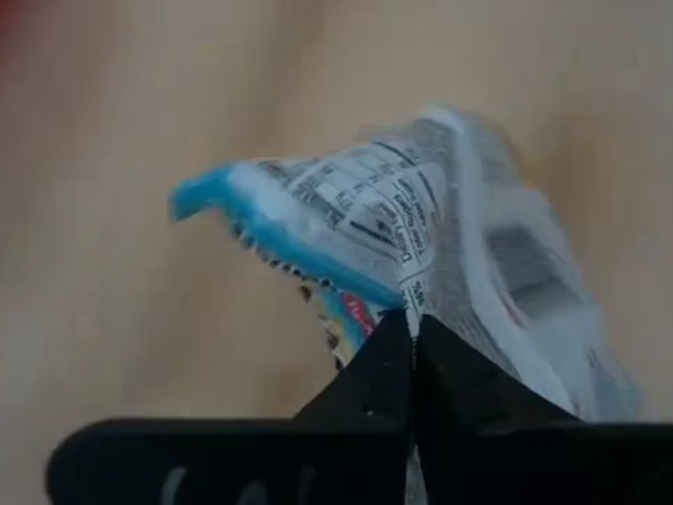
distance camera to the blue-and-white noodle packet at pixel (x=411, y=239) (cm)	11.4
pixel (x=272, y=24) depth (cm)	20.5
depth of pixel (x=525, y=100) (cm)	18.9
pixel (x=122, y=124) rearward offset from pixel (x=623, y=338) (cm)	3.3
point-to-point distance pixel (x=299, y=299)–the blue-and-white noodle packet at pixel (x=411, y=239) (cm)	7.1
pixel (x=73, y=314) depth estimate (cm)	17.7
